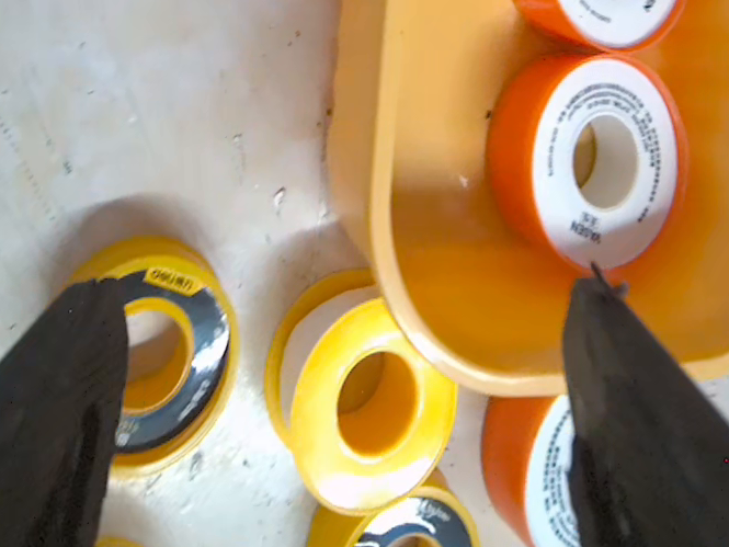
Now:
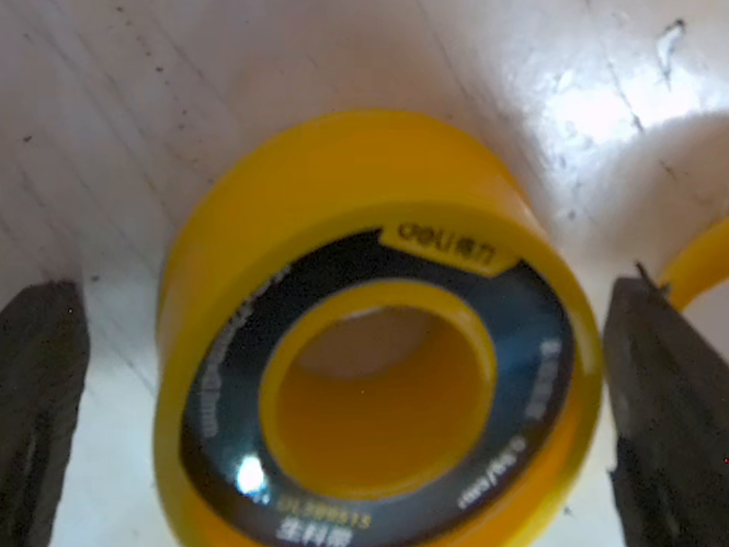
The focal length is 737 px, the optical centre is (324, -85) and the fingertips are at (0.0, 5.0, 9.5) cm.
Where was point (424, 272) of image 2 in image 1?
[163, 294]
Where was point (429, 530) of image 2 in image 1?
[167, 434]
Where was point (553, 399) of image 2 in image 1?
[220, 361]
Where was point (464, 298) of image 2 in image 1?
[180, 307]
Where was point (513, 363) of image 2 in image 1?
[201, 340]
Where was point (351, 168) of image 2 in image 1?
[134, 252]
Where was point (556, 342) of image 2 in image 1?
[220, 330]
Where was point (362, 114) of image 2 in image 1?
[142, 237]
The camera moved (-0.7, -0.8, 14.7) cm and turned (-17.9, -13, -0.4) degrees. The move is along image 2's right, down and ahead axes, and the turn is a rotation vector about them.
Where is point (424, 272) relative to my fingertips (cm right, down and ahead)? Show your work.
Match in image 1: (163, 294)
Lens distortion: small, but non-square pixels can throw off triangulation
Depth by eye: about 8.2 cm
Right of the camera: about 1.1 cm
Down from the camera: about 3.7 cm
Offset = (right, down, depth) - fingertips = (1.1, 3.7, 8.2) - (0.0, 5.0, 9.5) = (1.1, -1.3, -1.3) cm
Is that point where the fingertips would close? maybe
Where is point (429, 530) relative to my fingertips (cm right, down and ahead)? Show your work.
Match in image 1: (167, 434)
Lens distortion: small
With the camera's turn undone = (167, 434) rotated by (17.9, 13, 0.4) degrees = (345, 137)
Shift in y = 137 - 530 = -393 px
Pixels from centre = 137 - (-85) = 222 px
Depth = (focal length * move down - pixels from centre * move ahead) / shift = (737 * (-0.8) - 222 * 14.7) / (-393) = (-589.6 - 3263.4) / (-393) = -3853 / (-393) = 9.8 cm
Right of the camera: about 1.4 cm
Down from the camera: about 7.7 cm
Offset = (right, down, depth) - fingertips = (1.4, 7.7, 9.8) - (0.0, 5.0, 9.5) = (1.4, 2.7, 0.3) cm
Is that point where the fingertips would close? no
